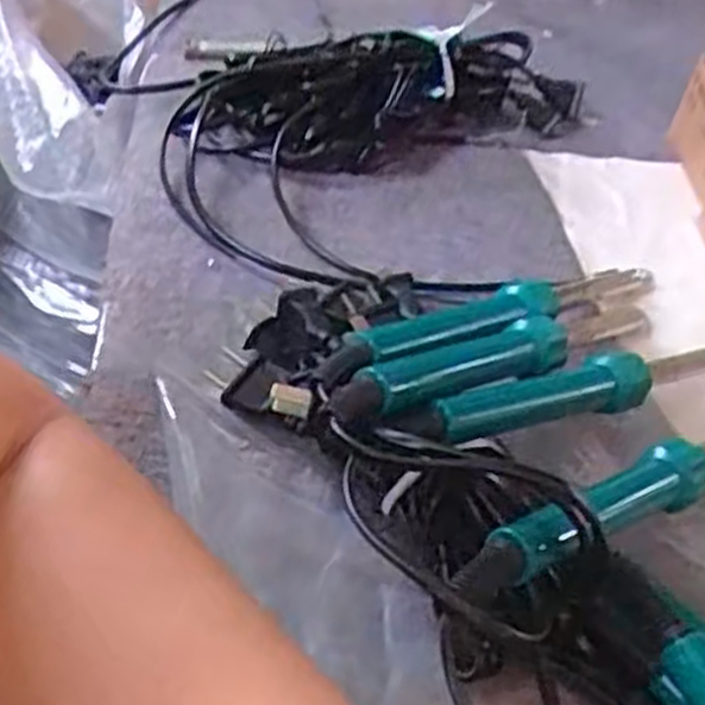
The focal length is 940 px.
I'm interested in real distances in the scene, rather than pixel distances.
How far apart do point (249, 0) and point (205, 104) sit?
199 millimetres

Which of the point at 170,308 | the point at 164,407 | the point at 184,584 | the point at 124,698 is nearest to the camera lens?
the point at 124,698

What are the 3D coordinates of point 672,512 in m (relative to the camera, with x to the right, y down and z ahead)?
(0.117, 0.059, 0.349)

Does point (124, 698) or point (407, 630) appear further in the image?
point (407, 630)

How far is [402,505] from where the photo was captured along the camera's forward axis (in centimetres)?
32.9

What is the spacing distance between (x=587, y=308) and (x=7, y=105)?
35.7 cm

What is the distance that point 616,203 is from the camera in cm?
57.7

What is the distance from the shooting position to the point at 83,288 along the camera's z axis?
2.314ft

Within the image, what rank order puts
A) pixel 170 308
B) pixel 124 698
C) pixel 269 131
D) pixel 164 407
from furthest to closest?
pixel 269 131
pixel 170 308
pixel 164 407
pixel 124 698

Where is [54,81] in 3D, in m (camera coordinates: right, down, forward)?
(-0.183, -0.166, 0.574)

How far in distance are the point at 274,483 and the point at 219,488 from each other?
21mm

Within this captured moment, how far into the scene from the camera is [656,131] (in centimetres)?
62.3

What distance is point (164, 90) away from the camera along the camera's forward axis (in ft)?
1.859

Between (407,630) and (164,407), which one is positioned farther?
(164,407)

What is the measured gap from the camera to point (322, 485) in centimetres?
36.0

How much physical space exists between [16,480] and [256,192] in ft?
0.937

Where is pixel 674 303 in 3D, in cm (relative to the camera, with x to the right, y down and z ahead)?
(16.9, -2.6, 50.5)

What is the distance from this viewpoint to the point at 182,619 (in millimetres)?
244

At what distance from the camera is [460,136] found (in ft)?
1.891

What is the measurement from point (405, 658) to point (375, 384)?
0.309 ft

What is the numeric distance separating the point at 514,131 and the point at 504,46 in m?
0.056

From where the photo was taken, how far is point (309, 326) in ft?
1.262
